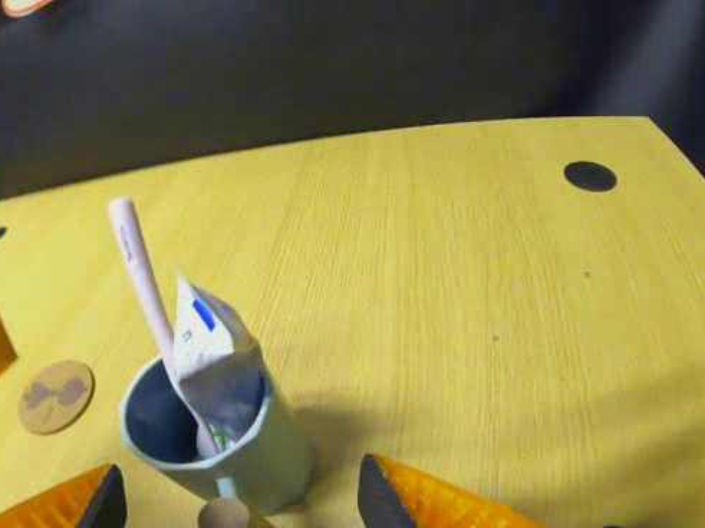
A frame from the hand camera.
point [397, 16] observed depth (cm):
45
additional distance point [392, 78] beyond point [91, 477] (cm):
40
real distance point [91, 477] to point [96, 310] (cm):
34
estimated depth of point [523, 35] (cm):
45
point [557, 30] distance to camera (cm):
44
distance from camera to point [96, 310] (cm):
41
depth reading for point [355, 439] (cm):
26
